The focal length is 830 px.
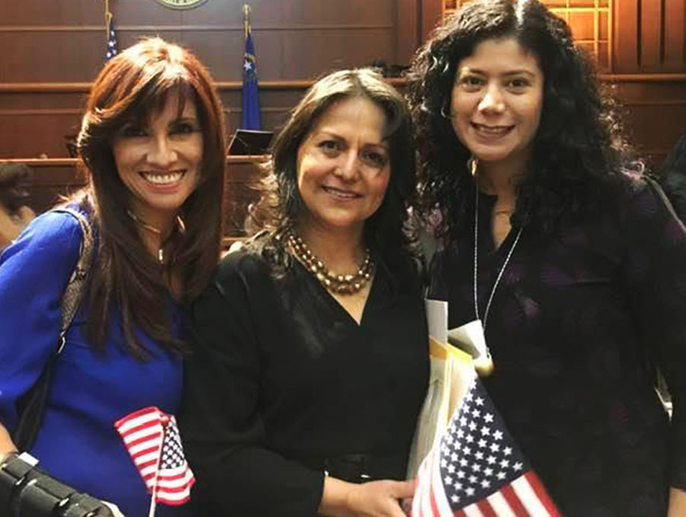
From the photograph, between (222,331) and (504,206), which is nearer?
(222,331)

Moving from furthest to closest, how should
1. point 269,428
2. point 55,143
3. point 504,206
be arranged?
point 55,143, point 504,206, point 269,428

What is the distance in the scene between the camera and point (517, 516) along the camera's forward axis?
1180 mm

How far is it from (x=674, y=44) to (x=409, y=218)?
23.6 ft

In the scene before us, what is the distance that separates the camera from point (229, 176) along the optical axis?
5.51 meters

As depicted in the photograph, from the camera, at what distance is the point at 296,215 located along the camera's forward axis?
4.95 feet

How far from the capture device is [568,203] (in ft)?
5.14

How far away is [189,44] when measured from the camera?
7867 millimetres

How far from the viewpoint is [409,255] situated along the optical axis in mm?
1633

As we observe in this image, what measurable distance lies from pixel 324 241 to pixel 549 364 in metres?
0.47

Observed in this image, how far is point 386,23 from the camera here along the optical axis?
7941 mm

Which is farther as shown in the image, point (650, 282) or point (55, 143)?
point (55, 143)

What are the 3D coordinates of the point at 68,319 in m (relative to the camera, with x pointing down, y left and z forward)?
(0.10, 0.47, 1.42)

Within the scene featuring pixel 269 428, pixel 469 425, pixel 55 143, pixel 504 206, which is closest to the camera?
pixel 469 425

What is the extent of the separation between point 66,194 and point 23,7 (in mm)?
3239

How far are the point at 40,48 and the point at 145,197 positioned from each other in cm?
700

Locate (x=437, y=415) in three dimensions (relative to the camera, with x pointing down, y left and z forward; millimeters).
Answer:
(265, -159, 1406)

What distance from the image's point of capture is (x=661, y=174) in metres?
2.84

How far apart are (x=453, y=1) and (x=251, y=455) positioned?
7374 millimetres

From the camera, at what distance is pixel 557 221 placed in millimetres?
1561

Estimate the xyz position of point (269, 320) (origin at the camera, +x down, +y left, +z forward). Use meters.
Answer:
(0.11, 0.12, 1.41)

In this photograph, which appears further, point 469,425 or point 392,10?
point 392,10

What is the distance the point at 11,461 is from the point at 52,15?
7425mm
